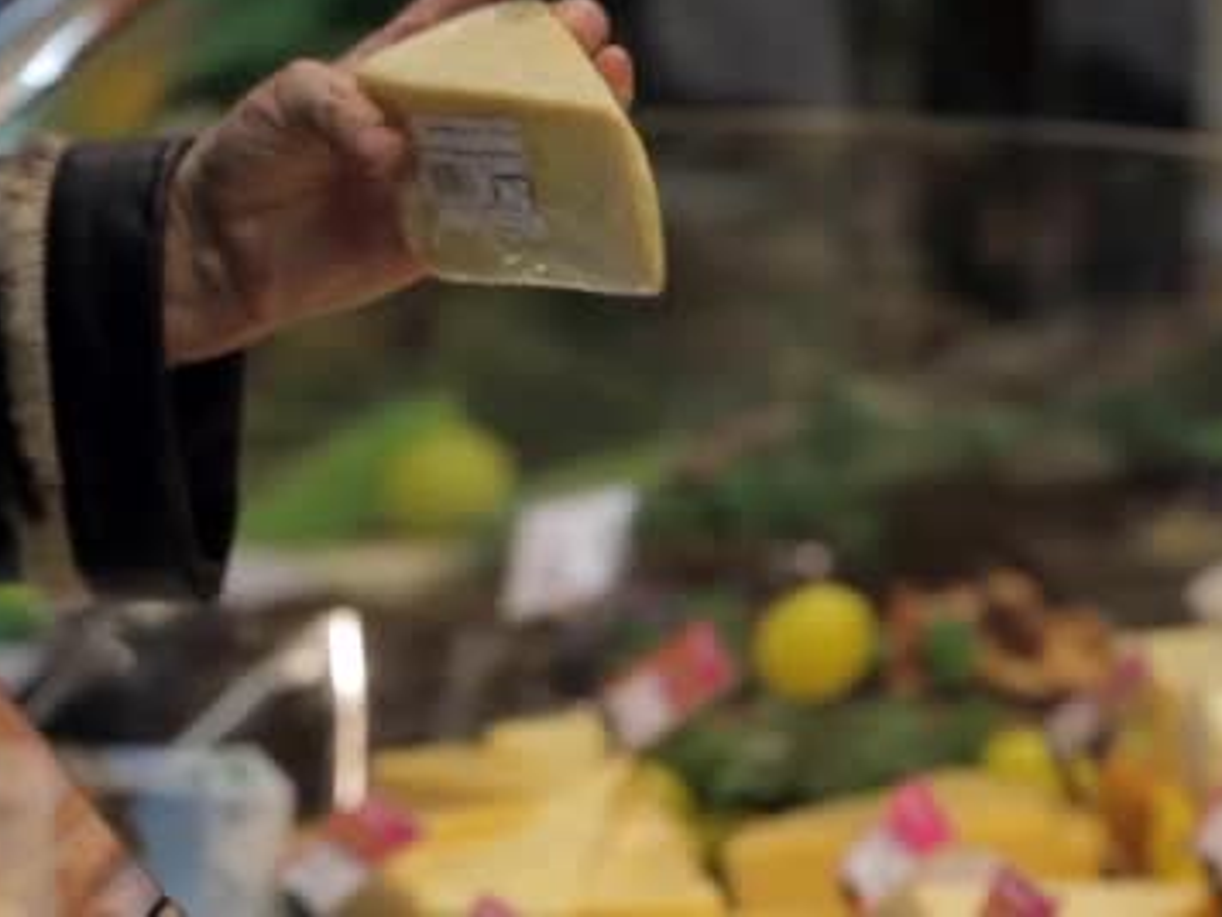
Could you estimate how far the surface at (x=863, y=252) is from the camera, in m?
2.95 meters, roughly.
depth check: the cheese block located at (x=520, y=156) vs the lemon located at (x=815, y=643), which is farther
I'd go with the lemon.
Report the depth value at the coat sleeve. Give it in m.
1.88 meters.
Based on this photo, what's the distance between the lemon located at (x=815, y=643) and the surface at (x=492, y=468), in m?
My estimate is 0.25 meters.
The surface at (x=471, y=465) is how far from the camera, in m?
Somewhere near 2.74 meters.
